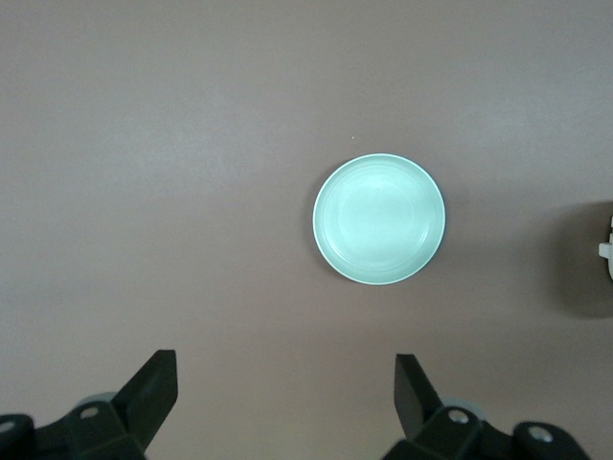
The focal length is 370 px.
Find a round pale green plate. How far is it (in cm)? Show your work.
Pixel: (379, 208)
Opposite edges: (313, 218), (444, 218)
Span in the image = 444 - 313 = 131 px
True span ≈ 18.4 cm
Distance from the camera = focal length · true span / span in the image = 370 · 18.4 / 131 = 52.0 cm
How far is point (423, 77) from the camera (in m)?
0.510
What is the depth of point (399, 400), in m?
0.131
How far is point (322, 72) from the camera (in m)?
0.516
